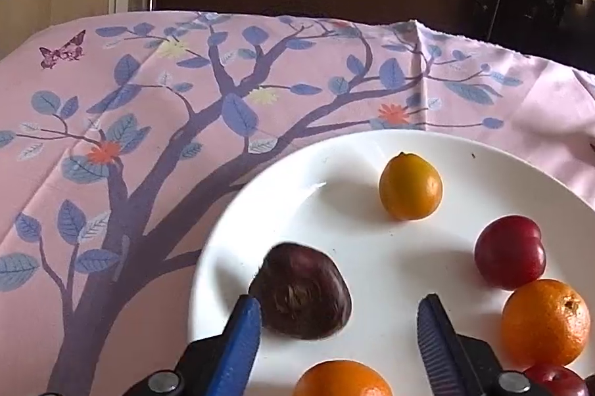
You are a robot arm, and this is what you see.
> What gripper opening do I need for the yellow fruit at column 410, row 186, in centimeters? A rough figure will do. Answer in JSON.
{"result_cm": 4}
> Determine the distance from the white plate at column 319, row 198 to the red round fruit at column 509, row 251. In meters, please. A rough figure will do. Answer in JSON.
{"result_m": 0.11}
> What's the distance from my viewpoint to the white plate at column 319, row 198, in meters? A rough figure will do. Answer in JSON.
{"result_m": 0.23}
